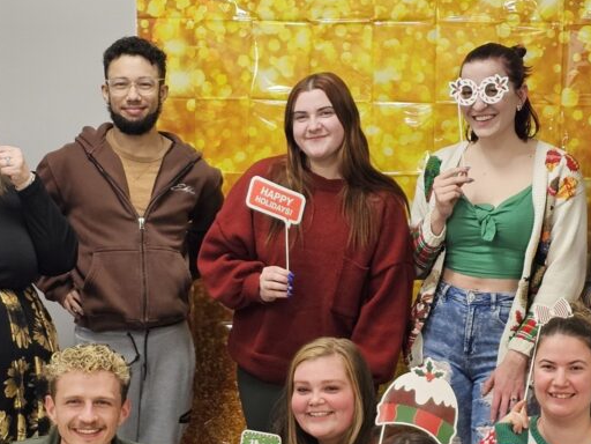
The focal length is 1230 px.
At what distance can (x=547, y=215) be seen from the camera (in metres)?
2.92

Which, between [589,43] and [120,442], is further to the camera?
[589,43]

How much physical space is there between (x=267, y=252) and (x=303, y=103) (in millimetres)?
378

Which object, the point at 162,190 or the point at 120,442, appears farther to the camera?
the point at 162,190

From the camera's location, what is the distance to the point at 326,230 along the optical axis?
3.04 metres

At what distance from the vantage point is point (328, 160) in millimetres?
3062

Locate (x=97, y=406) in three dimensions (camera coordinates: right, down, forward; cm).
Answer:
(-41, 38, 257)

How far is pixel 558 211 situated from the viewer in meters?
2.92

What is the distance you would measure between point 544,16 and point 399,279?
906 millimetres

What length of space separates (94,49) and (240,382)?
3.67 ft

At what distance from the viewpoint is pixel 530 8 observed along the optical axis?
339 cm

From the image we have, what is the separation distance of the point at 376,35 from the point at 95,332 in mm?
1129

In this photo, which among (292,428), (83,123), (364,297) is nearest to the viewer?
(292,428)

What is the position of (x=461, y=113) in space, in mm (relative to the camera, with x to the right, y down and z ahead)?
(460, -299, 3409)

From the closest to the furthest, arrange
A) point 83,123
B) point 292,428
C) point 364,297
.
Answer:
point 292,428 < point 364,297 < point 83,123

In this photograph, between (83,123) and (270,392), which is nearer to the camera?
(270,392)

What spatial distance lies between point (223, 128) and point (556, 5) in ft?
3.28

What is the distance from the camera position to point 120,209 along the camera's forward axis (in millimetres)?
3200

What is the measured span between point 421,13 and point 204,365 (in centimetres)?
118

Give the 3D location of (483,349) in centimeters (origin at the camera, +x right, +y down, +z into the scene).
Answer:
(45, 30, 290)

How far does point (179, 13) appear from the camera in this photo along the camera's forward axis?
11.7ft

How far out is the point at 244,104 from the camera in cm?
356

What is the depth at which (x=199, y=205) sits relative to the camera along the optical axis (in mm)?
3331
